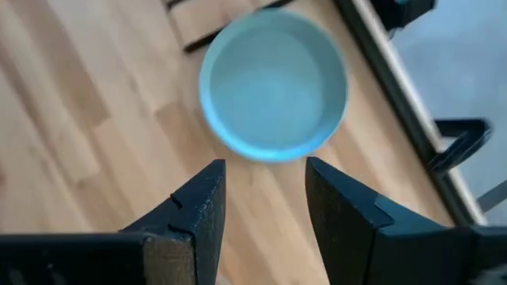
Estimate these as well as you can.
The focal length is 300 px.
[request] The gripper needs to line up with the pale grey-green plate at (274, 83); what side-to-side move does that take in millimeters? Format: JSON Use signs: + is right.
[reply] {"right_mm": 34}
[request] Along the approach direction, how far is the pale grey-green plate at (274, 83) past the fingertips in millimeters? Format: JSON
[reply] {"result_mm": 284}
